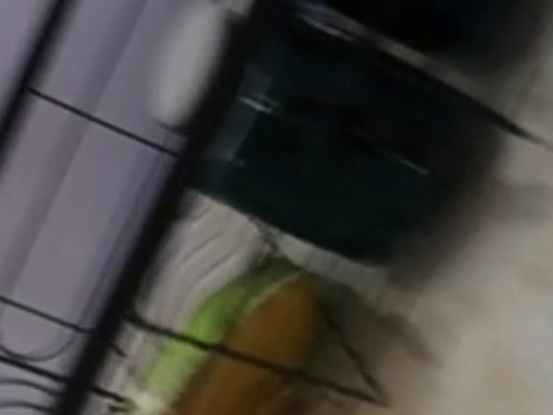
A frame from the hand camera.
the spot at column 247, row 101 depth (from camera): 0.421 metres
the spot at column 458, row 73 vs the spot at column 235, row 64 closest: The spot at column 235, row 64
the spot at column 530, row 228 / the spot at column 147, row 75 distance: 0.487 metres
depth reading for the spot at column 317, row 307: 0.516 metres
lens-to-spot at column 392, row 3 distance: 0.457 metres
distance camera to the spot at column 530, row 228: 0.429 metres
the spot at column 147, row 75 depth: 0.856 metres
